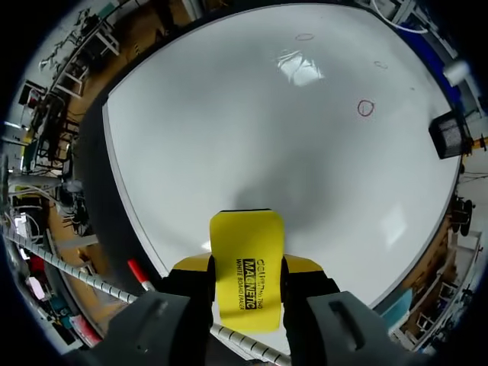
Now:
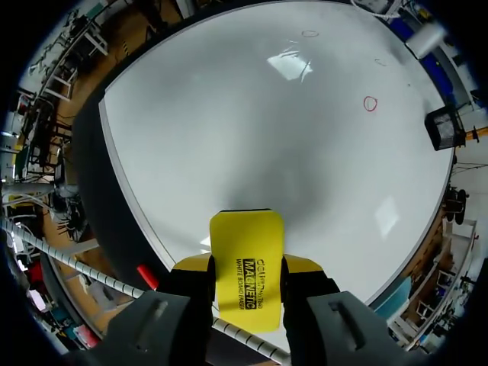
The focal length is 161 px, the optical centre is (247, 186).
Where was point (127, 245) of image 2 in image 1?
[121, 240]
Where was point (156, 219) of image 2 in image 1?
[145, 219]
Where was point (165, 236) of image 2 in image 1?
[152, 235]
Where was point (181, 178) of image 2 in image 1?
[168, 181]
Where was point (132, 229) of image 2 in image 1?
[125, 226]
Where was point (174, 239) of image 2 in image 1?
[159, 238]
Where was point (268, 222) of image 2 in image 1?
moved
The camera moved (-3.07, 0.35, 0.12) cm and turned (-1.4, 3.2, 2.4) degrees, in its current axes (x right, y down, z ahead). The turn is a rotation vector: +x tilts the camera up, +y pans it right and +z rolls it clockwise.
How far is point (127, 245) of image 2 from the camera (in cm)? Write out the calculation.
Match in image 1: (121, 240)
Lens distortion: too large to triangulate
Depth ~ 16.9 cm
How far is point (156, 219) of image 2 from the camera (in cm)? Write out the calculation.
Match in image 1: (145, 219)
Lens distortion: too large to triangulate
Depth ~ 16.5 cm
